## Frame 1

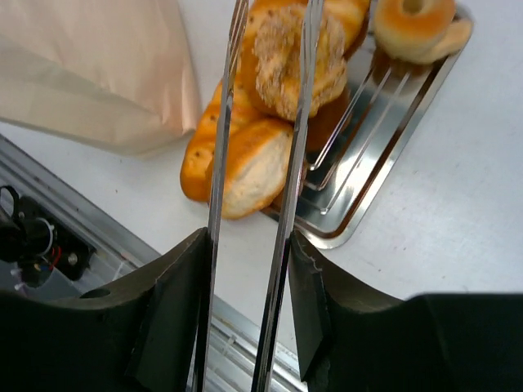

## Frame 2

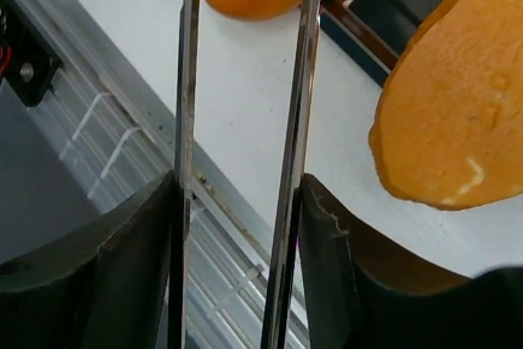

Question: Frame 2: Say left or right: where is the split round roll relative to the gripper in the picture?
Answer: right

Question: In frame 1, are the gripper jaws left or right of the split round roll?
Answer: left

